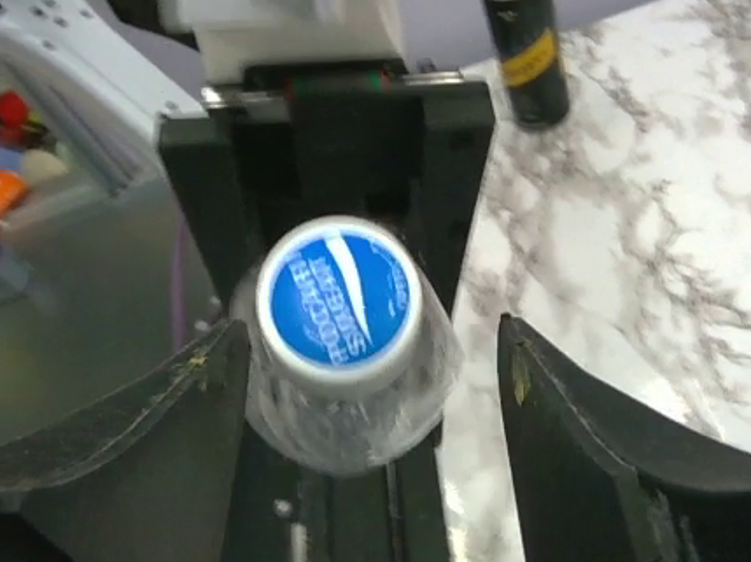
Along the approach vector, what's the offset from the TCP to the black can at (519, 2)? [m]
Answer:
approximately 0.404 m
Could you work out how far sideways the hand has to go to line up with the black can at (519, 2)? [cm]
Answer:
right by 10.1 cm
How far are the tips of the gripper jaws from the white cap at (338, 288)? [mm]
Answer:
approximately 32 mm
